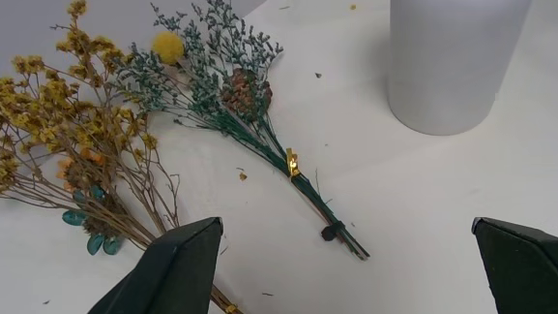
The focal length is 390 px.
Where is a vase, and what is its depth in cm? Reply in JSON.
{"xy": [456, 17], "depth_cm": 19.6}
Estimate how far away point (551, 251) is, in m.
0.074
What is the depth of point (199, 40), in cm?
32.6
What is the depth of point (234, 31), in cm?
35.8
